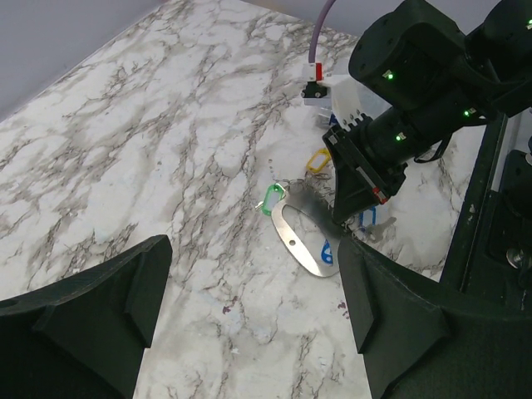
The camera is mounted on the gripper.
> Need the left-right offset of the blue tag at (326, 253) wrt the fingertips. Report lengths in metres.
0.080 m to the right to line up with the blue tag at (326, 253).
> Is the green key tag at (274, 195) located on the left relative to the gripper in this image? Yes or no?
No.
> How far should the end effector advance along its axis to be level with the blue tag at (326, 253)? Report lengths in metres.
The blue tag at (326, 253): 0.137 m.
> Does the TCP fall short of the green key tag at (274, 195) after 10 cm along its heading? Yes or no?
Yes.
